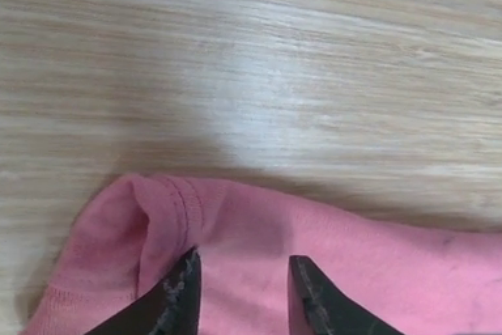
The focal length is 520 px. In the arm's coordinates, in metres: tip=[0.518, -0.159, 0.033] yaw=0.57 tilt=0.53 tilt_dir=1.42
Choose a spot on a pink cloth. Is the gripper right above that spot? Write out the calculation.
Pink cloth: at (438, 285)
Going straight down, the gripper lands at: (238, 246)
Gap right in the picture ~ 0.079 m
Gap up in the picture ~ -0.034 m
Picture right, in the arm's axes = (cos(yaw), sin(yaw)) = (cos(0.57), sin(0.57)) = (0.842, 0.540)
Picture up, in the arm's axes = (-sin(yaw), cos(yaw)) = (-0.540, 0.842)
Move = gap right * picture right + gap up * picture up = 0.079 * (0.842, 0.540) + (-0.034) * (-0.540, 0.842) = (0.085, 0.014) m
New position = tip + move = (0.518, -0.159) + (0.085, 0.014) = (0.603, -0.145) m
Length of the move = sqrt(0.085**2 + 0.014**2) = 0.086 m
Lined up (within 0.02 m)? 0.086 >= 0.02, so no
